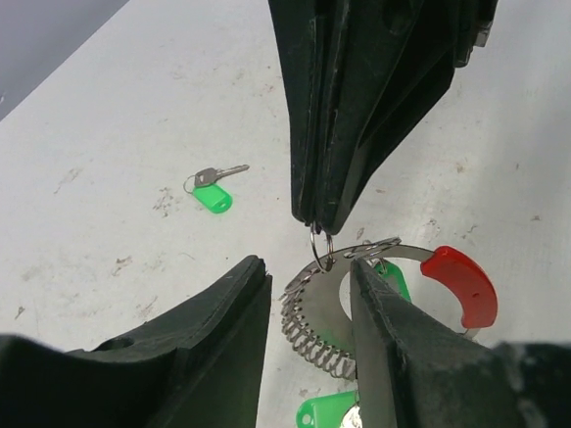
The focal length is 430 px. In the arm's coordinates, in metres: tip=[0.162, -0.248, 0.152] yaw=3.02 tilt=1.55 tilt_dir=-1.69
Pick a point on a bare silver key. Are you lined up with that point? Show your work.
Bare silver key: at (206, 177)
Where the gripper would land, going straight down: (340, 336)
Error right in the picture ≈ -0.141 m
Error up in the picture ≈ 0.197 m
Picture right, in the arm's axes = (cos(yaw), sin(yaw)) = (cos(3.02), sin(3.02)) = (-0.993, 0.121)
Picture up, in the arm's axes = (-sin(yaw), cos(yaw)) = (-0.121, -0.993)
Move = error right × picture right + error up × picture up = -0.141 × (-0.993, 0.121) + 0.197 × (-0.121, -0.993) = (0.116, -0.213) m
Goal = tip + move = (0.162, -0.248) + (0.116, -0.213) = (0.278, -0.461) m
Distance to move = √(0.116² + (-0.213)²) = 0.243 m
Lined up (within 0.02 m)? 0.243 ≥ 0.02, so no
